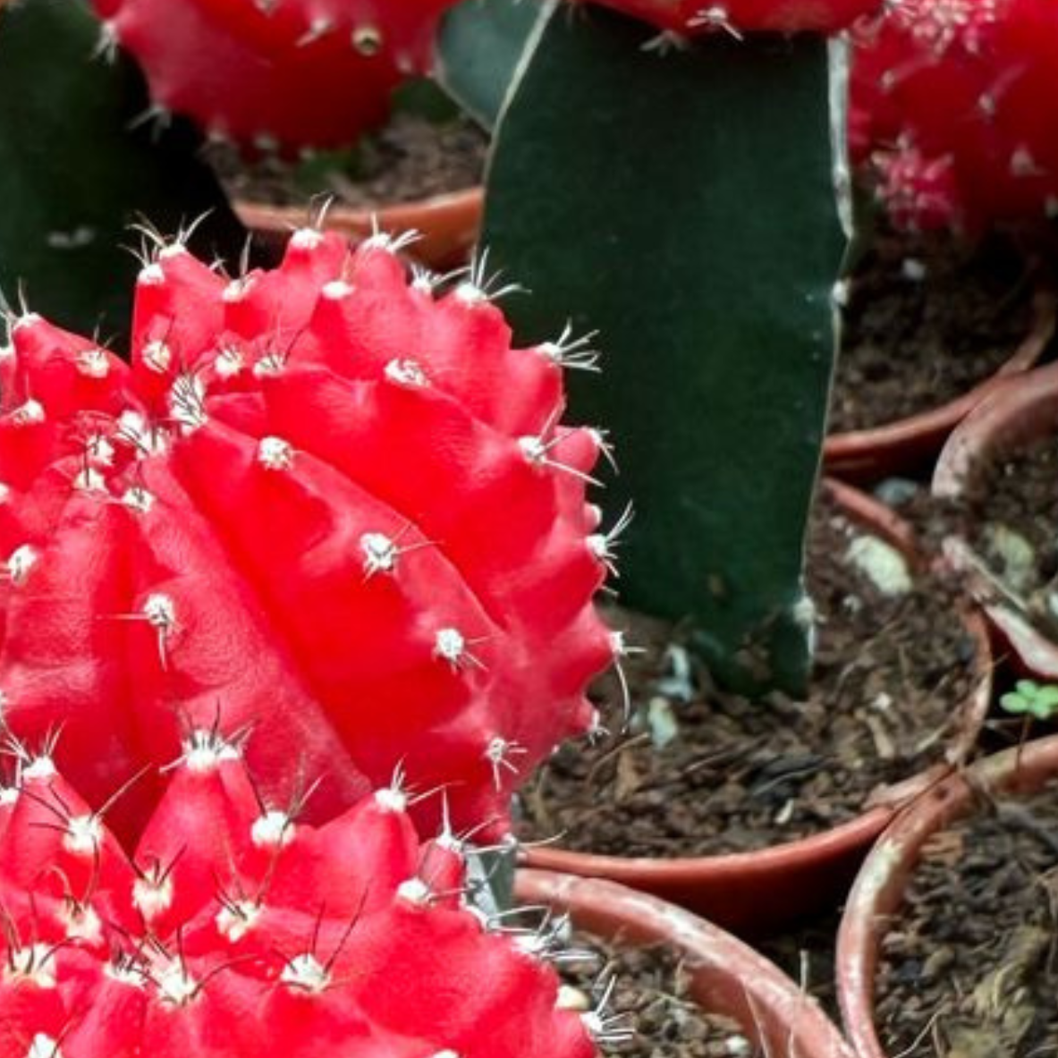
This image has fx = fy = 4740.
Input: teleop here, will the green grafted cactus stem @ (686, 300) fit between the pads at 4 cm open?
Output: Yep
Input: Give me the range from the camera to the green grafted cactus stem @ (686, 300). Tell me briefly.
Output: Its depth is about 37.7 cm.
